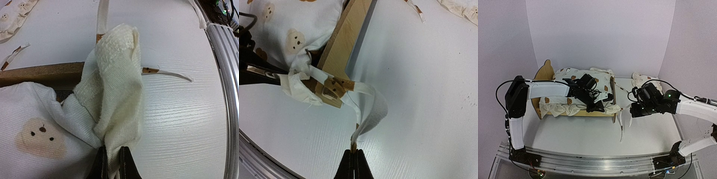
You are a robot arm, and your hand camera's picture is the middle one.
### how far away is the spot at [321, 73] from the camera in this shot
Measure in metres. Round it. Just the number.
0.14

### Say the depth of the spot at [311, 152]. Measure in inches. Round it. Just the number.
10

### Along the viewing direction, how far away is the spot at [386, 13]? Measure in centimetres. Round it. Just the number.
30

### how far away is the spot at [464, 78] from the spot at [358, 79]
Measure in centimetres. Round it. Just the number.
26

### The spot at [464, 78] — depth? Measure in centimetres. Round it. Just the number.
23

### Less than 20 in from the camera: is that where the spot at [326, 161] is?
Yes.

